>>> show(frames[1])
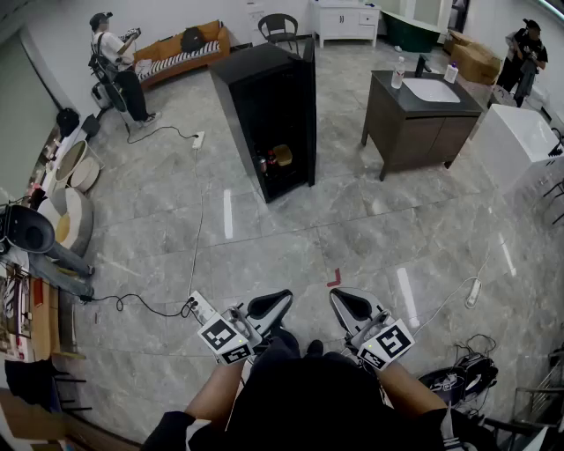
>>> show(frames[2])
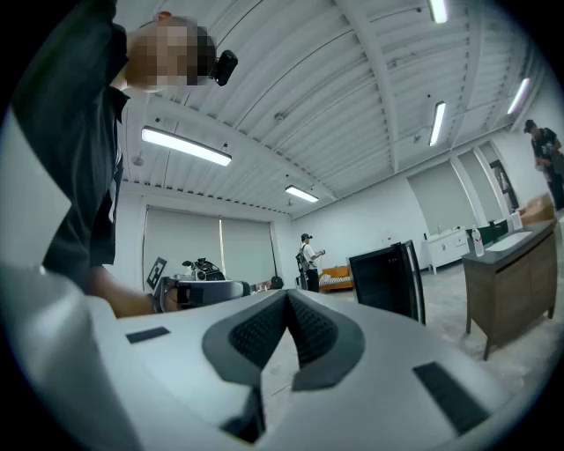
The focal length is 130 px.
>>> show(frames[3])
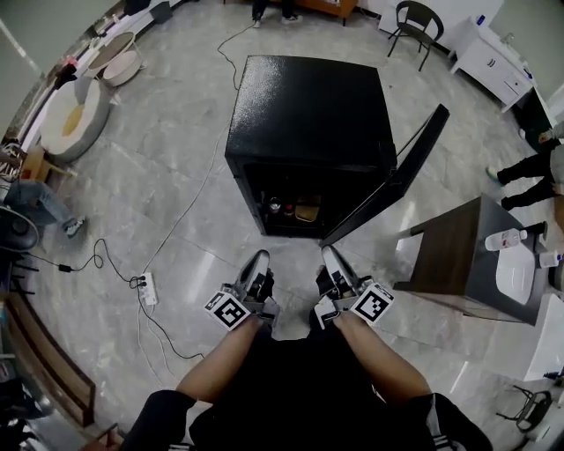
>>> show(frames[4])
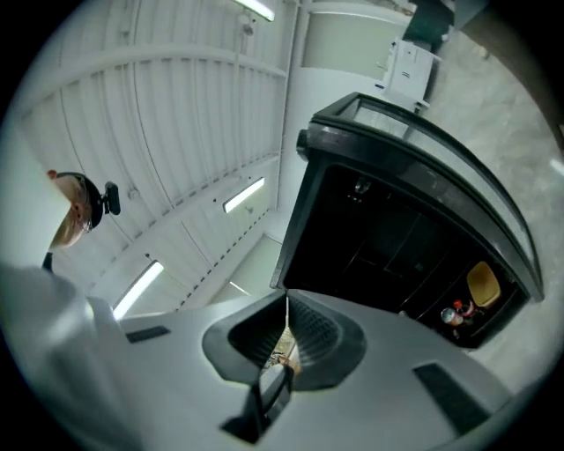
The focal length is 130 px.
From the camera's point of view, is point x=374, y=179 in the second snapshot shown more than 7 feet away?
yep
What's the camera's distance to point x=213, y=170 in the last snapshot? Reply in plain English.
The depth at point x=213, y=170 in the last snapshot is 6.2 feet.
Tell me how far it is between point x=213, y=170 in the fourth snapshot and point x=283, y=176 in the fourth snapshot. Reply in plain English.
Point x=283, y=176 in the fourth snapshot lies at a distance from point x=213, y=170 in the fourth snapshot of about 6.7 feet.
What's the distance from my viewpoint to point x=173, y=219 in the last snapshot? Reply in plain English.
Seen from the camera, point x=173, y=219 in the last snapshot lies at a depth of 4.7 feet.
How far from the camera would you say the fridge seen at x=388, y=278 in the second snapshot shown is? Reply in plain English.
Along the camera's viewing axis, the fridge seen at x=388, y=278 in the second snapshot shown is 2.6 feet out.
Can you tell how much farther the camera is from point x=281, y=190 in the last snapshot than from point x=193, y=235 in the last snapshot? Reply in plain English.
Behind point x=193, y=235 in the last snapshot, at a greater camera distance, sits point x=281, y=190 in the last snapshot, by 6.0 feet.
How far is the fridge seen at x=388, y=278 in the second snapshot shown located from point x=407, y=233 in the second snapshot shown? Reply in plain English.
The estimated distance from point x=407, y=233 in the second snapshot shown to the fridge seen at x=388, y=278 in the second snapshot shown is 9.6 feet.
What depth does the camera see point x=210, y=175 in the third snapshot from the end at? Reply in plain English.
The estimated depth of point x=210, y=175 in the third snapshot from the end from the camera is 7.2 feet.
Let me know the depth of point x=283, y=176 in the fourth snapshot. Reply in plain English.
From the lens, point x=283, y=176 in the fourth snapshot is about 11.6 feet away.
